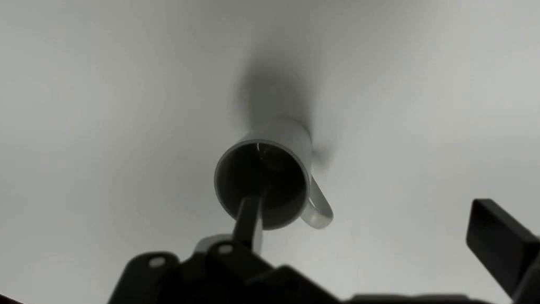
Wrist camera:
Comparing the surface at [21, 15] and the mug at [293, 134], the smaller distance from the camera belongs to the mug at [293, 134].
Along the camera's viewing axis, the surface at [359, 113] is 43 cm out.
The depth of the surface at [167, 92] is 46 cm.
